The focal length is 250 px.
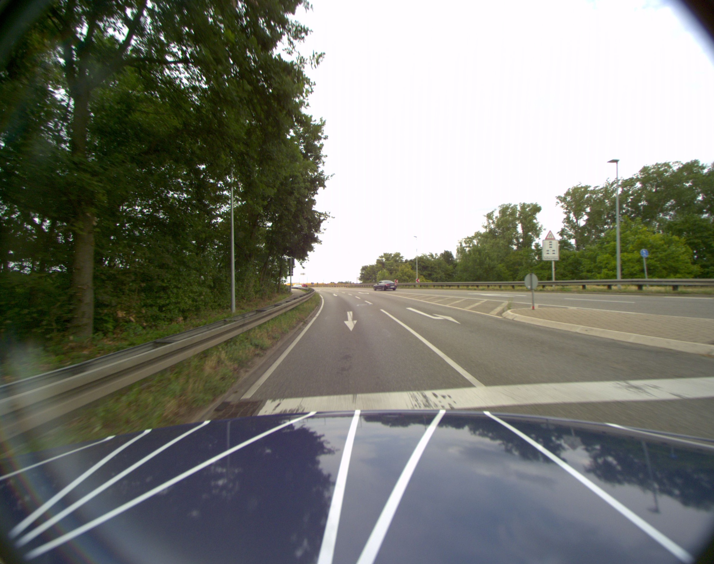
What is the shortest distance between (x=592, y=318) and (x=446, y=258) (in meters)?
74.2

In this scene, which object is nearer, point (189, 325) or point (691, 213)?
point (189, 325)

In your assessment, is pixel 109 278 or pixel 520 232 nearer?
pixel 109 278

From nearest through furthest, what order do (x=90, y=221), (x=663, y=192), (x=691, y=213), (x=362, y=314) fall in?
(x=90, y=221), (x=362, y=314), (x=691, y=213), (x=663, y=192)

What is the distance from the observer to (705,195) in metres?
55.9

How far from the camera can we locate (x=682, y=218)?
46809mm

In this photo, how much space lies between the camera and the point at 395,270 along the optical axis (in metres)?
54.0

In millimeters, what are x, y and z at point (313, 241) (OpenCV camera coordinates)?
(-3310, -3226, 18617)

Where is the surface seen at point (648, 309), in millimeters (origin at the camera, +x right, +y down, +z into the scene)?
(11323, 953, 9785)

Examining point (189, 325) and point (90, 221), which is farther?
point (189, 325)

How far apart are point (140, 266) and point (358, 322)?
7.12 metres

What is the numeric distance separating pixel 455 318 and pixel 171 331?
9325 millimetres

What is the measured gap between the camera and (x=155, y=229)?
974cm

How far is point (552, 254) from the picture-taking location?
63.3 feet

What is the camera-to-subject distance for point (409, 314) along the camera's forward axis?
1093 cm

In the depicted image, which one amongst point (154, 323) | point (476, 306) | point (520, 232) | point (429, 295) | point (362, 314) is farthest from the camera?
point (520, 232)

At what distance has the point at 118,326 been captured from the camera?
6600 mm

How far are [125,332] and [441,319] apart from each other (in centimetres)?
978

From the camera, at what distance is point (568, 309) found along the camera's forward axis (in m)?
10.5

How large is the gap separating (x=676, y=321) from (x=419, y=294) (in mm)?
15997

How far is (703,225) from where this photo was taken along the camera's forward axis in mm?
45044

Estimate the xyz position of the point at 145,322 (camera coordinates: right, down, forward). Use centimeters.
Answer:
(-628, 110, 740)

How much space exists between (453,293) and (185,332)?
2024cm
